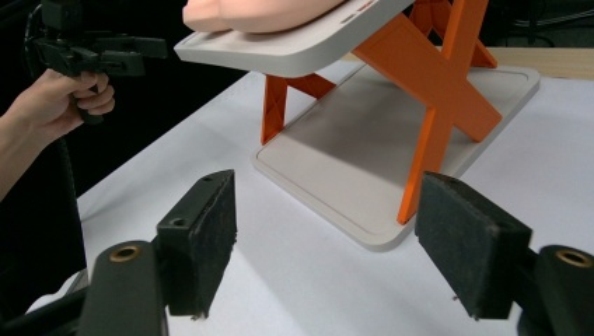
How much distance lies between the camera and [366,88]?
0.422 metres

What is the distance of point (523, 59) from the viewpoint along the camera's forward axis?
14.95 inches

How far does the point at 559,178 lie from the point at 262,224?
262 mm

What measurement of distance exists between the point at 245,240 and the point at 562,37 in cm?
177.6

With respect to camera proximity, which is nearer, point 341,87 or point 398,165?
point 398,165

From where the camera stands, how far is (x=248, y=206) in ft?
1.181

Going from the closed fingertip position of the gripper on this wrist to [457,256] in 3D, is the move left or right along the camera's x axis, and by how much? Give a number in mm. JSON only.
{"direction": "right", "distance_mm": 34}

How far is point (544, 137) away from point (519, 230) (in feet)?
0.850

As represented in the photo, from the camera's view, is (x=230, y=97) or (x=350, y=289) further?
(x=230, y=97)

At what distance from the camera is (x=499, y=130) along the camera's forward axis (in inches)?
11.06

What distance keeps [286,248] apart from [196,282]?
226 millimetres

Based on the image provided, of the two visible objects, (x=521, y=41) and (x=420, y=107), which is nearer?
(x=420, y=107)

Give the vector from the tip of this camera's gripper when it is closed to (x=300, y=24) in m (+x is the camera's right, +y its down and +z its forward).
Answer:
(-0.006, -0.094, 0.067)

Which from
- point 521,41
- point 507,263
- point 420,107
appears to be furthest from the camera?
point 521,41

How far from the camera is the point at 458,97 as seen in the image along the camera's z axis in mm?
223

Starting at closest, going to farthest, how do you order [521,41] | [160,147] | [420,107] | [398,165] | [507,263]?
[507,263] < [398,165] < [420,107] < [160,147] < [521,41]

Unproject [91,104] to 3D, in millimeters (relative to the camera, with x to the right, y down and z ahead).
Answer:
(-273, -87, 403)

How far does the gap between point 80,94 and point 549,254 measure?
1.557 feet

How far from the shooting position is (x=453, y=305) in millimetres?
199

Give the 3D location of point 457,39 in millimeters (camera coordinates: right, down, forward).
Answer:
(106, -85, 197)

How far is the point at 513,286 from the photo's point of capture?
0.069 meters

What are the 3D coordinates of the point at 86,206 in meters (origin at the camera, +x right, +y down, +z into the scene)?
(-0.382, 0.068, 0.549)

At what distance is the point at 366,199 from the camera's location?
0.923 ft

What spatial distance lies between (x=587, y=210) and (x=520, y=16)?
1.850 metres

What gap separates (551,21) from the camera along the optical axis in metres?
1.469

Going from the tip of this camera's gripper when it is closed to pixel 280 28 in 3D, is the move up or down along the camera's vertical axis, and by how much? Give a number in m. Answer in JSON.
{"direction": "up", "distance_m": 0.091}

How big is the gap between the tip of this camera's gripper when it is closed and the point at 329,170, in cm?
22.2
